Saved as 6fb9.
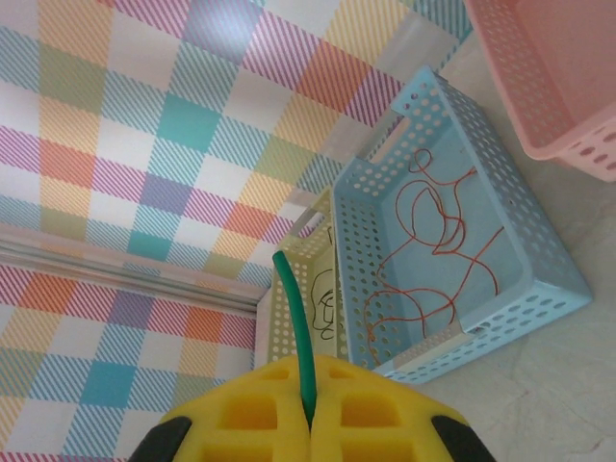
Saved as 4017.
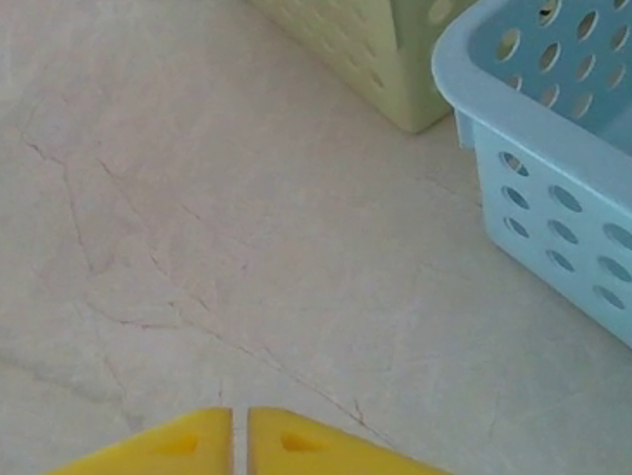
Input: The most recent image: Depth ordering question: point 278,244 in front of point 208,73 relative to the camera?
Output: yep
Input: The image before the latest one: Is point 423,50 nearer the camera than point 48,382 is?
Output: yep
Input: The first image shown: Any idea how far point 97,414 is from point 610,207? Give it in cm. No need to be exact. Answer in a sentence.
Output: The vector from point 97,414 to point 610,207 has a length of 86 centimetres.
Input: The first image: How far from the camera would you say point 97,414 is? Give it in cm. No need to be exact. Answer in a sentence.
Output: Relative to the camera, point 97,414 sits at a depth of 73 centimetres.
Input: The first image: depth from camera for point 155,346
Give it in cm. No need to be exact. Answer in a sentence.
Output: From the lens, point 155,346 is about 86 centimetres away.
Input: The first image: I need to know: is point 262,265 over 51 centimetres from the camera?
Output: yep
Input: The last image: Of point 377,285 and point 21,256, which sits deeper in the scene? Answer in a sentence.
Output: Of point 377,285 and point 21,256, the more remote from the camera is point 21,256.
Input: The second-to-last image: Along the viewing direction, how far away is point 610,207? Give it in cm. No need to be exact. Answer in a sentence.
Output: The depth at point 610,207 is 28 centimetres.
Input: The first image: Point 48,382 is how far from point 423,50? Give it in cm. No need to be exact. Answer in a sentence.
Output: The distance of point 423,50 from point 48,382 is about 89 centimetres.
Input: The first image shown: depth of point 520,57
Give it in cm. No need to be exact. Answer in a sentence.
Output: In camera coordinates, point 520,57 has a depth of 35 centimetres.
